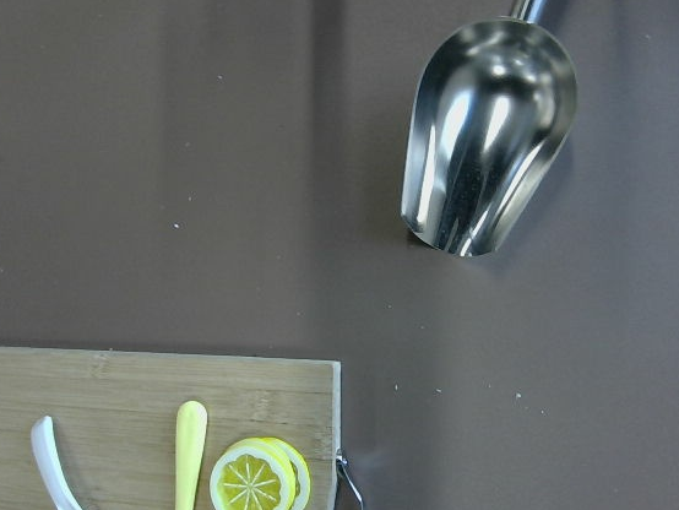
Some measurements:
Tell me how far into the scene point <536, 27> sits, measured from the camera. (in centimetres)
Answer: Looks like 33.4 cm.
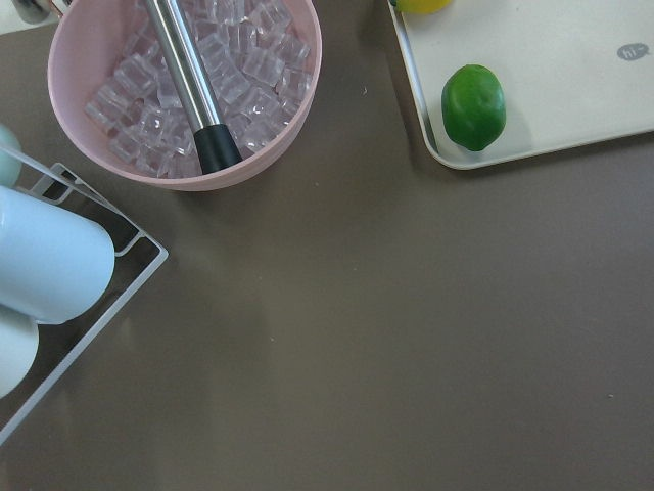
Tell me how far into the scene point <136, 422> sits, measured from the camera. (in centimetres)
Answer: Looks like 37.9 cm.
